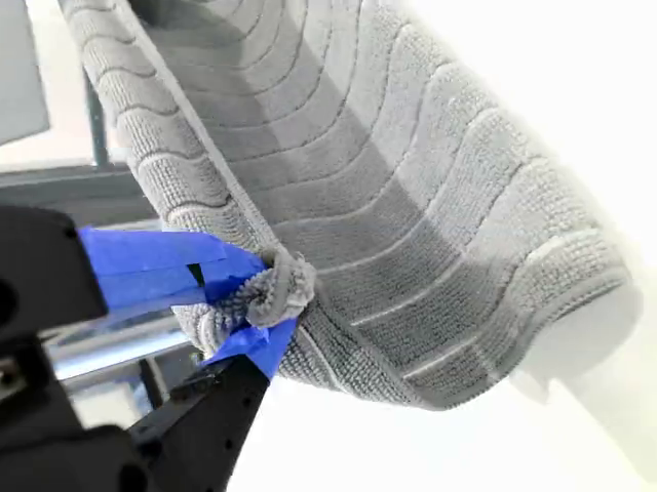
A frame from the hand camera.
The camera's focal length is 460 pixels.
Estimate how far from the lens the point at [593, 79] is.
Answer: 0.135m
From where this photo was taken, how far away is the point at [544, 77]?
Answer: 0.146m
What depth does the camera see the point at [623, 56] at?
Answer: 0.127m
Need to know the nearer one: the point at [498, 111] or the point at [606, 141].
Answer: The point at [606, 141]
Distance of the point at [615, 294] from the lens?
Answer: 0.145m
